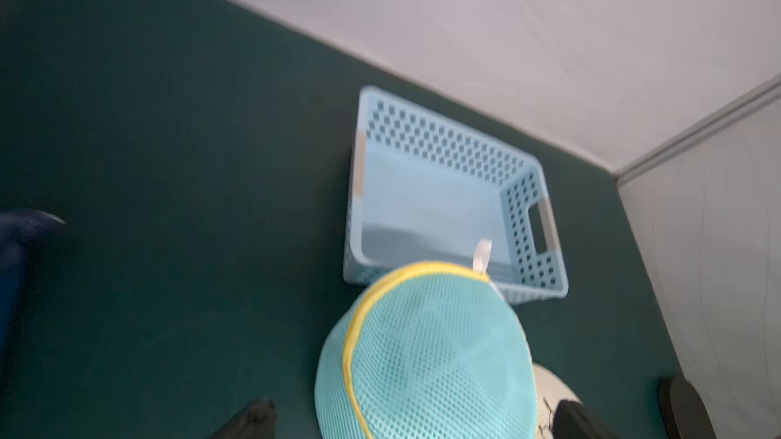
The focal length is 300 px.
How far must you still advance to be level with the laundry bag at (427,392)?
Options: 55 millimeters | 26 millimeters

55 millimeters

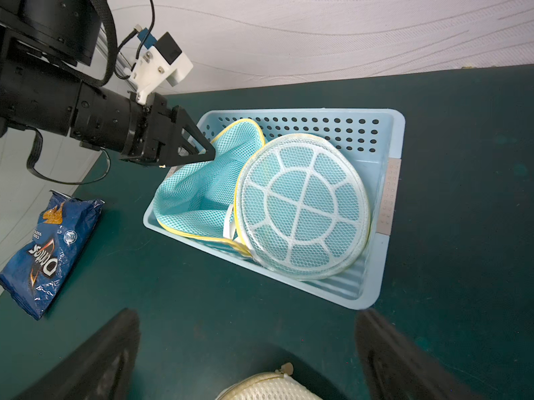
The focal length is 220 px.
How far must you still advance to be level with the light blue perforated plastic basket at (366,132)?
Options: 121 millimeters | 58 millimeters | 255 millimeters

255 millimeters

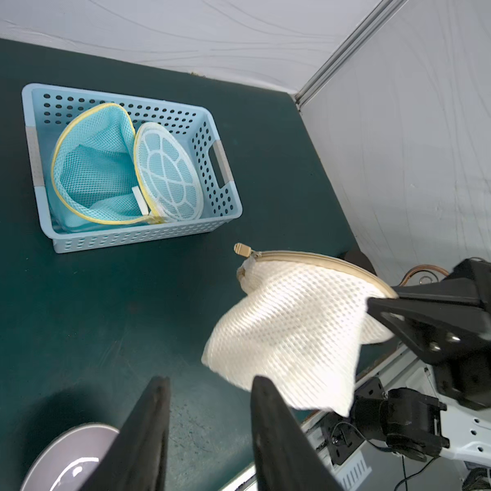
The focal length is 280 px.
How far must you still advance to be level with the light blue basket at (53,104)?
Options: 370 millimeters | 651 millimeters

370 millimeters

